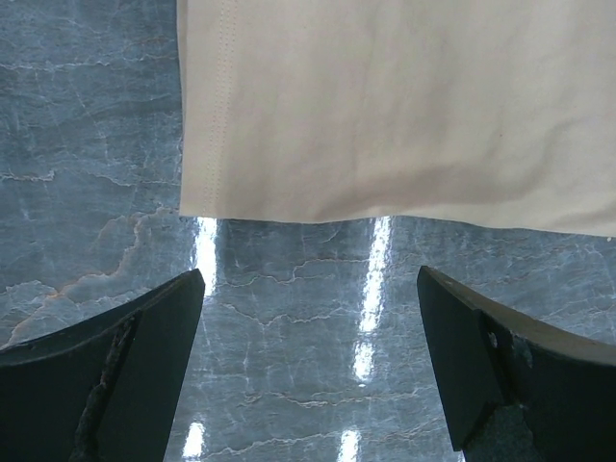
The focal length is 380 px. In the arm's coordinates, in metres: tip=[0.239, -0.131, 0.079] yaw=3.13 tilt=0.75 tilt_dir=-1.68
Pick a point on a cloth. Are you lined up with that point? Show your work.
Cloth: at (467, 111)
Where the gripper would land if lowered vertically: (299, 248)
Offset right in the picture ≈ 0.093 m
Offset up in the picture ≈ 0.077 m
Picture right, in the arm's axes = (cos(yaw), sin(yaw)) = (cos(3.13), sin(3.13)) = (-1.000, 0.012)
Picture up, in the arm's axes = (-sin(yaw), cos(yaw)) = (-0.012, -1.000)
Move = offset right × picture right + offset up × picture up = 0.093 × (-1.000, 0.012) + 0.077 × (-0.012, -1.000) = (-0.094, -0.076) m
Goal = tip + move = (0.239, -0.131) + (-0.094, -0.076) = (0.145, -0.207) m
Distance to move = √((-0.094)² + (-0.076)²) = 0.121 m
Lined up (within 0.02 m)? 0.121 ≥ 0.02, so no
